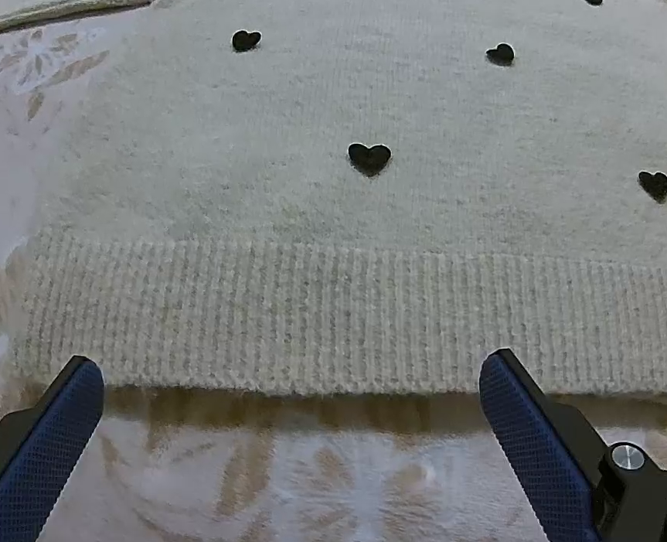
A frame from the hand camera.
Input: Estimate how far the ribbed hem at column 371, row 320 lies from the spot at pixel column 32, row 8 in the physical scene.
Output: 44.2 centimetres
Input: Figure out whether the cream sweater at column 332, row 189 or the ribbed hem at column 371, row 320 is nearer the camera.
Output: the ribbed hem
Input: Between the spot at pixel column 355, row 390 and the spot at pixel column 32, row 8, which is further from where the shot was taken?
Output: the spot at pixel column 32, row 8
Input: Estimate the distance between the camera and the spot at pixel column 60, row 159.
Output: 23.4 centimetres
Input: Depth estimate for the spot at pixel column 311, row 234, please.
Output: 19.6 centimetres
